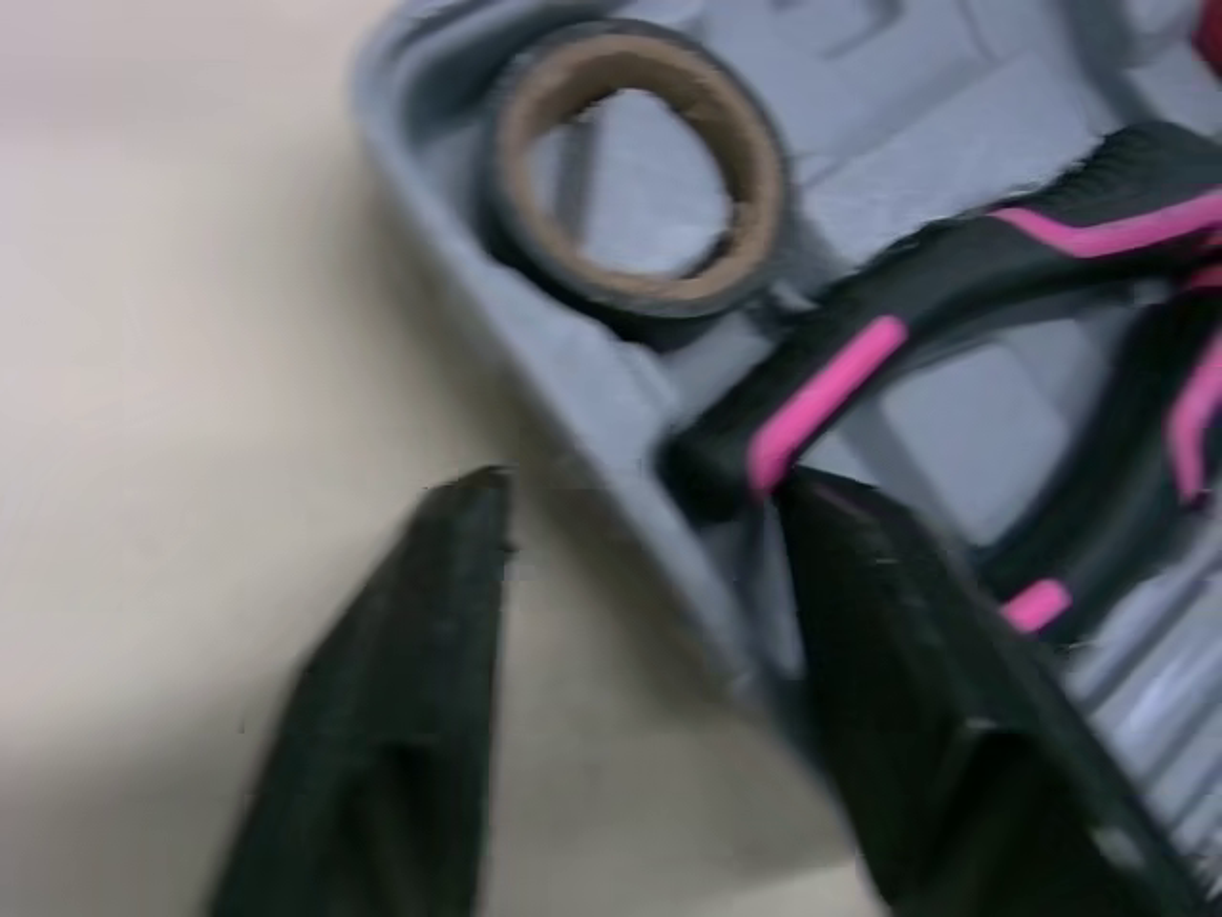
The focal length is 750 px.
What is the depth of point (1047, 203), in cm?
10.4
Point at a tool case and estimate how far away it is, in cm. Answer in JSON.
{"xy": [919, 109], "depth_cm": 11.4}
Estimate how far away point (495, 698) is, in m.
0.079
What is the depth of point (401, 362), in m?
0.103
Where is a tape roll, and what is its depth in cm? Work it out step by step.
Pixel: (587, 62)
Endpoints: (504, 73), (767, 283)
Apparent size = sqrt((767 - 504)**2 + (283 - 73)**2) = 337 px
Real size ~ 4.2 cm
Distance = focal length * real size / apparent size = 750 * 4.2 / 337 = 9.3 cm
